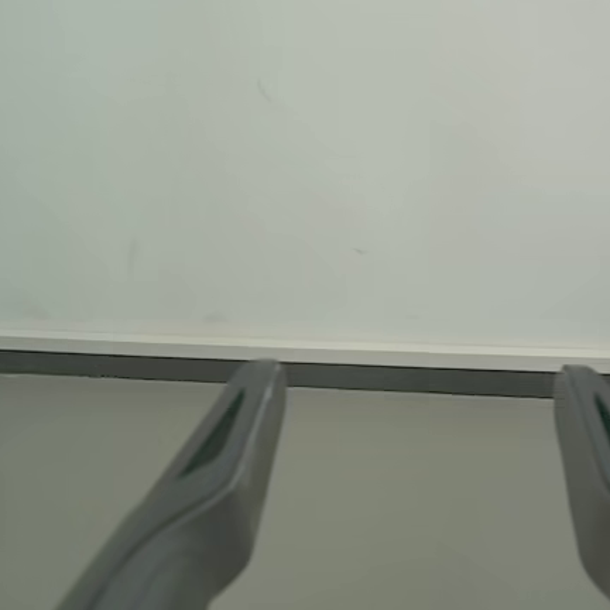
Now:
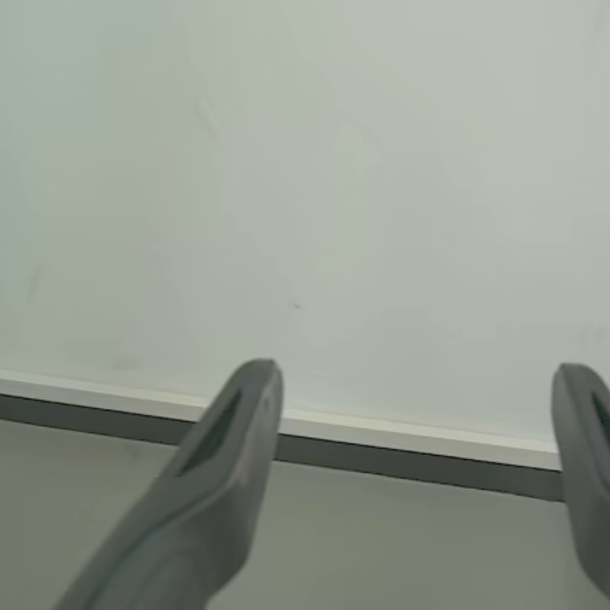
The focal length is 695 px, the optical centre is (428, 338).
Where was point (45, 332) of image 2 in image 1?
[143, 296]
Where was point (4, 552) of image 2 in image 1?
[136, 482]
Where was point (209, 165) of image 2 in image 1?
[274, 133]
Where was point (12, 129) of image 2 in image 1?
[101, 120]
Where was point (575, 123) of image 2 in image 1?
[590, 61]
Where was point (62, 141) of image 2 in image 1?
[146, 126]
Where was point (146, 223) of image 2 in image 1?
[223, 190]
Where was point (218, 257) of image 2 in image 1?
[288, 214]
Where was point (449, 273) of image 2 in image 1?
[491, 206]
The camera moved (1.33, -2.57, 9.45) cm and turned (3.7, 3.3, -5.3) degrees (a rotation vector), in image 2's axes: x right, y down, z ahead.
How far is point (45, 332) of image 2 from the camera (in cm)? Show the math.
Match in image 1: (143, 296)
Lens distortion: small
Without the rotation = (143, 296) rotated by (-3.7, -3.3, 5.3) degrees = (99, 312)
Shift in x = 99 - 45 = 54 px
Pixels from centre = 99 - 428 = -329 px
Depth = (focal length · move right - pixels from centre · move ahead) / shift = (695 · 1.33 - (-329) · 9.45) / 54 = (924.35 - (-3109.05)) / 54 = 4033.4 / 54 = 74.7 cm
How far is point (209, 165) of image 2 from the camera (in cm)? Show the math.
Match in image 1: (274, 133)
Lens distortion: small
Without the rotation = (274, 133) rotated by (-3.7, -3.3, 5.3) degrees = (252, 163)
Shift in x = 252 - 209 = 43 px
Pixels from centre = 252 - 428 = -176 px
Depth = (focal length · move right - pixels from centre · move ahead) / shift = (695 · 1.33 - (-176) · 9.45) / 43 = (924.35 - (-1663.2)) / 43 = 2587.55 / 43 = 60.2 cm
